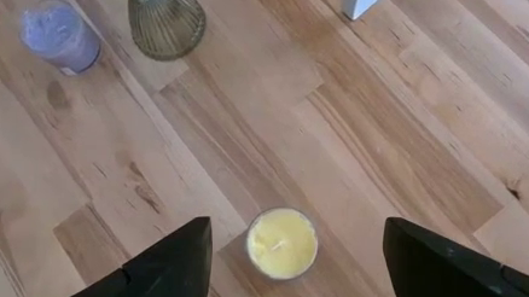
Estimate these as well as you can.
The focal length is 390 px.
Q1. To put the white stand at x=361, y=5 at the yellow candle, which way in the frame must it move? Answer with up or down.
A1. Down

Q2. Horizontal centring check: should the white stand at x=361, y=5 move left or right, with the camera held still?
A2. Left

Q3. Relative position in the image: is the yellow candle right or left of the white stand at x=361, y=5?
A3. Left

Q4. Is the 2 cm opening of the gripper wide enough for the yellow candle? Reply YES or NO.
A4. NO

